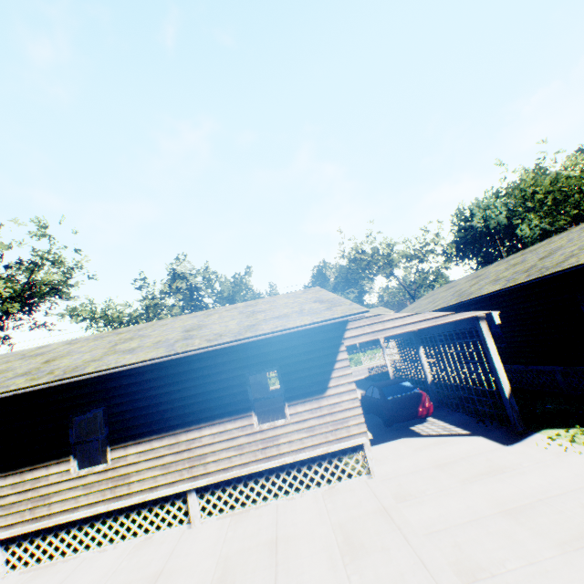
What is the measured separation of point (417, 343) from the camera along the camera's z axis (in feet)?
46.0

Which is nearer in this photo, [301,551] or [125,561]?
[301,551]

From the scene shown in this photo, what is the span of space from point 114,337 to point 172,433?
5628 millimetres

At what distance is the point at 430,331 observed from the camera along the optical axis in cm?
1330

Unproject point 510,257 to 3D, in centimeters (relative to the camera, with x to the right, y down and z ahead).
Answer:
(1330, -208, 1777)

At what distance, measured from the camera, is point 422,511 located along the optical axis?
6.21 meters

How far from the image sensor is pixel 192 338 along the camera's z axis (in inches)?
344

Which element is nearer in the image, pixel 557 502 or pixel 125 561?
pixel 557 502

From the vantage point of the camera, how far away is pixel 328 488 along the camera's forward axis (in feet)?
26.6

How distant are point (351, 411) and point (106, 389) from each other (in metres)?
7.12

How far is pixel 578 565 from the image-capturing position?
164 inches

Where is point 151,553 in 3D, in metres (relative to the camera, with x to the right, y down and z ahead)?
(-3.35, 6.26, 6.99)

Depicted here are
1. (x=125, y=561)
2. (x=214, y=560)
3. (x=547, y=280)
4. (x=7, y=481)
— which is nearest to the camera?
(x=214, y=560)

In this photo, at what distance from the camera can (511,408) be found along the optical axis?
8.88m

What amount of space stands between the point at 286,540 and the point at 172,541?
3178 mm

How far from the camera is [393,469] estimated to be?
331 inches

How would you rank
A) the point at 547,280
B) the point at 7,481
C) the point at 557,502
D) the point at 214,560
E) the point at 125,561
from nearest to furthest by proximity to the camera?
1. the point at 557,502
2. the point at 214,560
3. the point at 125,561
4. the point at 7,481
5. the point at 547,280

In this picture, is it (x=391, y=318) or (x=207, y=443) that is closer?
(x=207, y=443)

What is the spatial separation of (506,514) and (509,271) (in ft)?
38.3

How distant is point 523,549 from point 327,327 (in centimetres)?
593

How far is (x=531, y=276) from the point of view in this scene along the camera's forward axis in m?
10.6

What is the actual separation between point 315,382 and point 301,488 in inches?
112

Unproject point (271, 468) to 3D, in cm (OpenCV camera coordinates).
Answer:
(-58, 496, 820)
